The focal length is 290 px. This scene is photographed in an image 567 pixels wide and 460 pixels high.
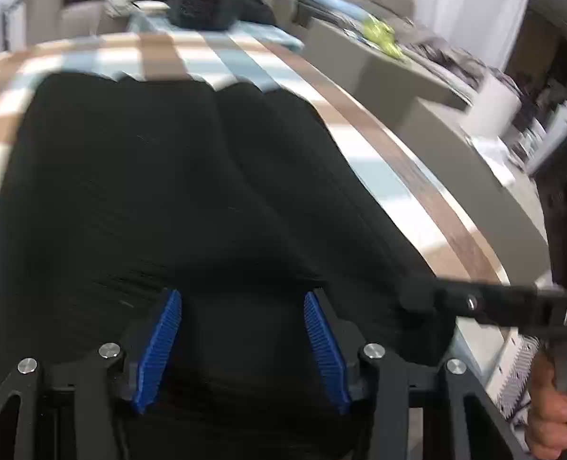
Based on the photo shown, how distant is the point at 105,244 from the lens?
0.14 meters

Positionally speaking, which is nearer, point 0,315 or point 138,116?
point 0,315

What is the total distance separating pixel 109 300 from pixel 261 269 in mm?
81

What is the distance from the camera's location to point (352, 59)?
31.93 inches

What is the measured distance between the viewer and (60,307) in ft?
0.36

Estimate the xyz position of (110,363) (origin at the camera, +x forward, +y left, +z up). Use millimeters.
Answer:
(66, 47, -39)

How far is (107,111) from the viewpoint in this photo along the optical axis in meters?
0.21

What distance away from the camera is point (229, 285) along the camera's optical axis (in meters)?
0.15

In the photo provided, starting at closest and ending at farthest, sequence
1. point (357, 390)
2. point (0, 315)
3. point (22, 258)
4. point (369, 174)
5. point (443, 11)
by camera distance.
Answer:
point (357, 390) < point (0, 315) < point (22, 258) < point (369, 174) < point (443, 11)

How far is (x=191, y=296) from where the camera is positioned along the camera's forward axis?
0.454ft

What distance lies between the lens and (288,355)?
139 mm

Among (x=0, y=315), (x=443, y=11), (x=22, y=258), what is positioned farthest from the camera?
(x=443, y=11)

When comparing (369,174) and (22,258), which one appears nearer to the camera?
(22,258)

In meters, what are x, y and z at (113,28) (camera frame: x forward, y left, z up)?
(1.090, 0.869, 1.092)

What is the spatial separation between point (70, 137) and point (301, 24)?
273.9cm

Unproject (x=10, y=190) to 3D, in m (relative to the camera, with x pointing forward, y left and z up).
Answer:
(0.133, 0.184, 0.026)

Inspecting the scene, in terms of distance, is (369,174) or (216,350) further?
(369,174)

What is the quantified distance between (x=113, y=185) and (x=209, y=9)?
1.00 metres

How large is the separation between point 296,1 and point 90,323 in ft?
9.64

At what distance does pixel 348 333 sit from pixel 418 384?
0.100ft

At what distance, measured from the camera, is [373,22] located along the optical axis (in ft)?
2.86

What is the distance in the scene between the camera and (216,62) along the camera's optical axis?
1.414 ft

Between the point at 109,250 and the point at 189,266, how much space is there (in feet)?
0.16
